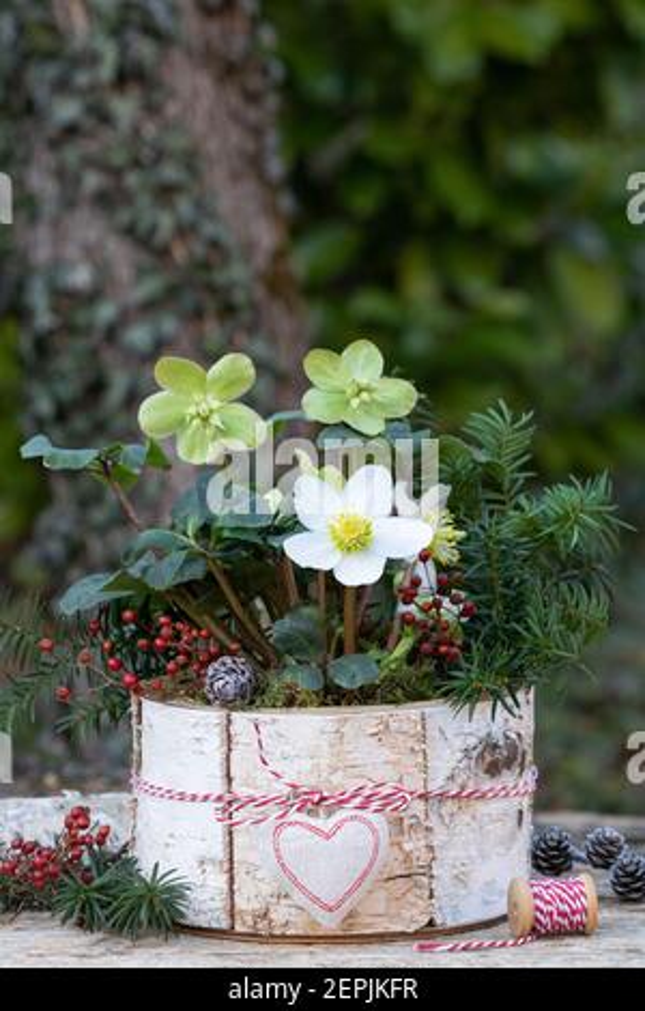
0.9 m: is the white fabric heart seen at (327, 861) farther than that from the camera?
Yes
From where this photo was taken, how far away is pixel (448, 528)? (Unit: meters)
1.36 m
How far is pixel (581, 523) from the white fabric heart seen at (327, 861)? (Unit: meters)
0.21 m
